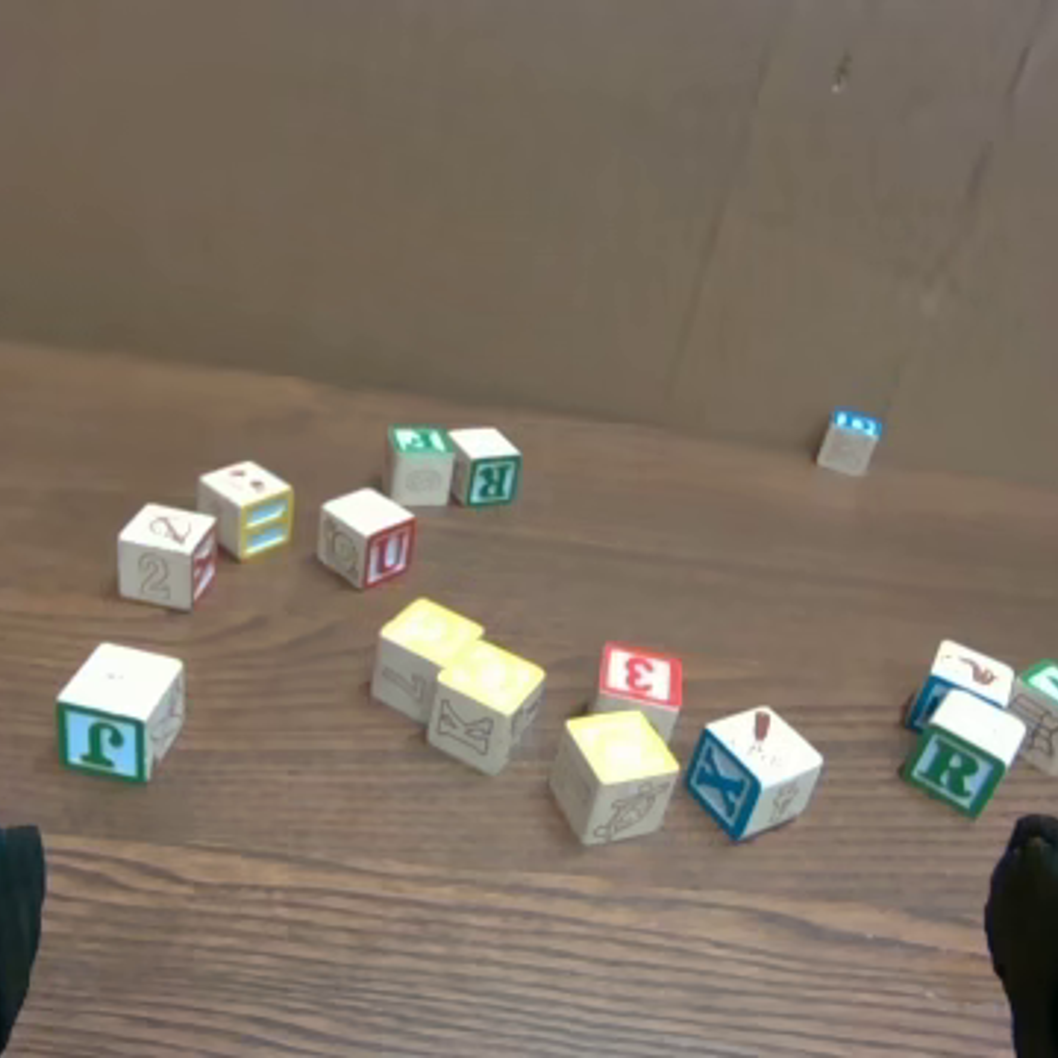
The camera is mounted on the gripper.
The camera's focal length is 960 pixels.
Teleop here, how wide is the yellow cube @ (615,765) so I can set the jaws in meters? 0.043
